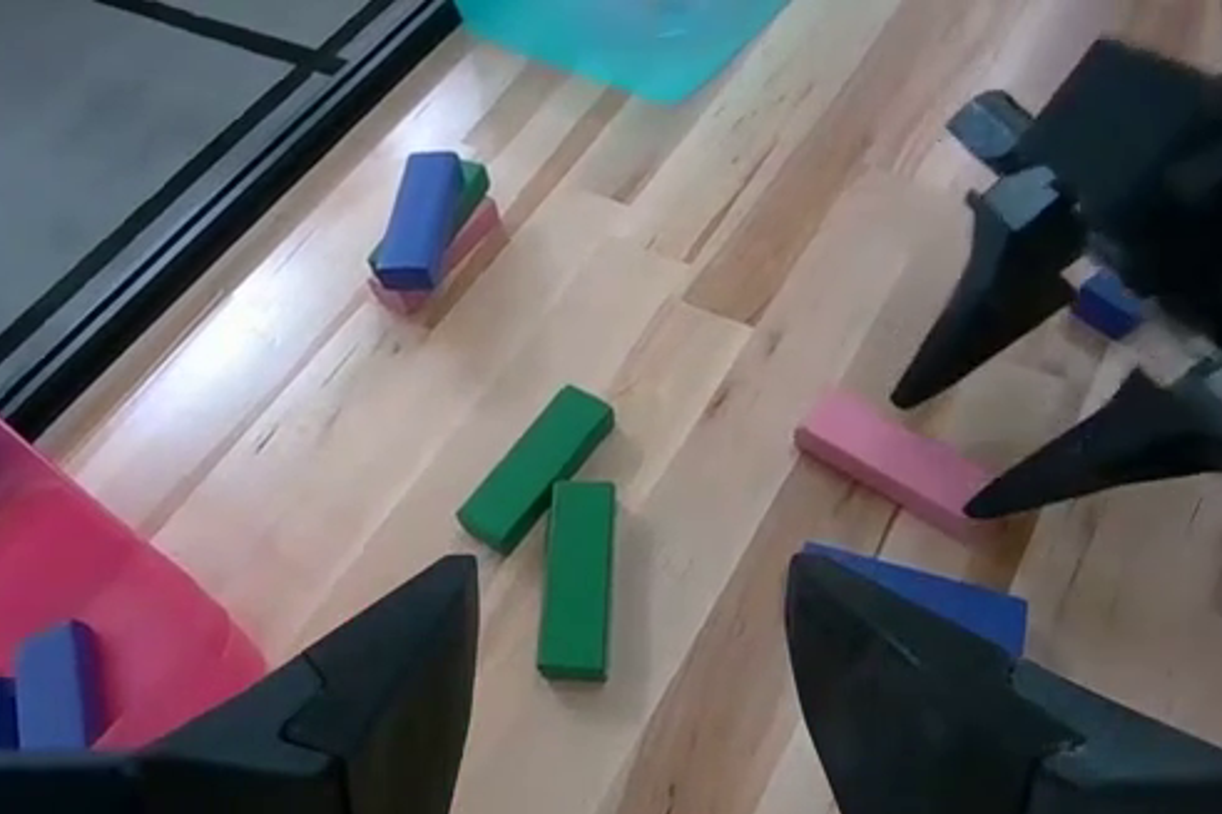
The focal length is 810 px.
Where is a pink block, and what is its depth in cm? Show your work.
Pixel: (892, 466)
Edge pixels: (882, 493), (915, 434)
Size in the image = sqrt((915 - 882)**2 + (493 - 434)**2) = 68 px
Physical size ~ 2.6 cm
Depth = focal length * physical size / size in the image = 810 * 2.6 / 68 = 31.0 cm
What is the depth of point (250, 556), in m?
0.335
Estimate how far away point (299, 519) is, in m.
0.341
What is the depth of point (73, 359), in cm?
38.4
